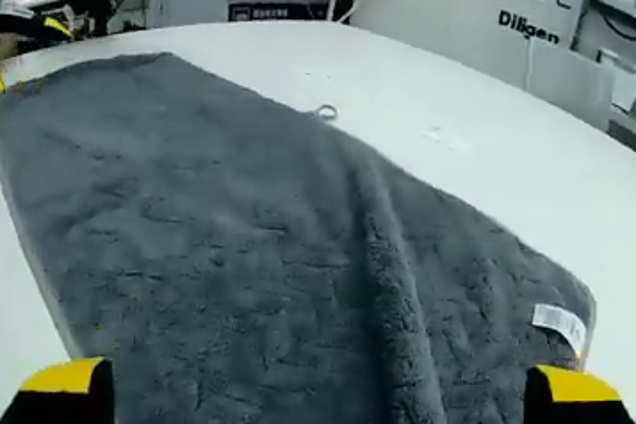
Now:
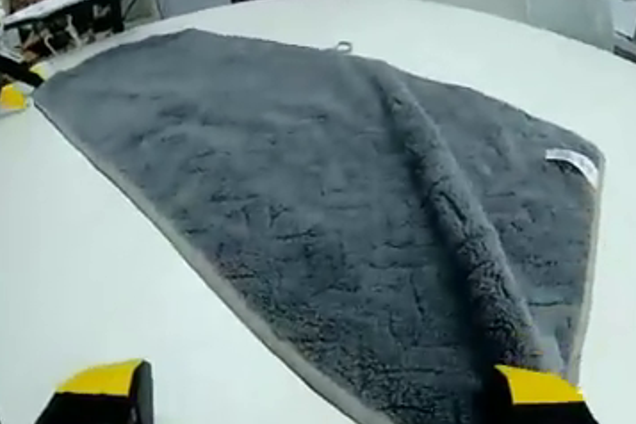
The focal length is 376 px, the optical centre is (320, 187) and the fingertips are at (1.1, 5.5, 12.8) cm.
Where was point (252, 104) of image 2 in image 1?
[204, 190]
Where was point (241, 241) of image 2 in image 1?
[151, 404]
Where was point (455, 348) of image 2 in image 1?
out of view
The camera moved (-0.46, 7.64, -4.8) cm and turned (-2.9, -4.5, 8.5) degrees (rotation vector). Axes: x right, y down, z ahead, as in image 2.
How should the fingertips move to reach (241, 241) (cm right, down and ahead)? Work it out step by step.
Same point in image 1: (151, 404)
Lens distortion: too large to triangulate
Depth by eye ≈ 19.6 cm
Right of the camera = (x − centre x) × depth / focal length = (241 − 320) × 19.6 / 376 = -4.1 cm
Down from the camera = (y − centre y) × depth / focal length = (241 − 187) × 19.6 / 376 = 2.8 cm
Offset = (right, down, depth) − fingertips = (-4.1, 2.8, 19.6) − (1.1, 5.5, 12.8) = (-5.2, -2.7, 6.8) cm
Between the fingers? no
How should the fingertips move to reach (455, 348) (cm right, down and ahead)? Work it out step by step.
Same point in image 1: out of view, so can't triangulate
Depth by eye ≈ 13.8 cm
Right of the camera ≈ 5.5 cm
Down from the camera ≈ 6.7 cm
Offset = (right, down, depth) − fingertips = (5.5, 6.7, 13.8) − (1.1, 5.5, 12.8) = (4.4, 1.2, 1.0) cm
Between the fingers? maybe
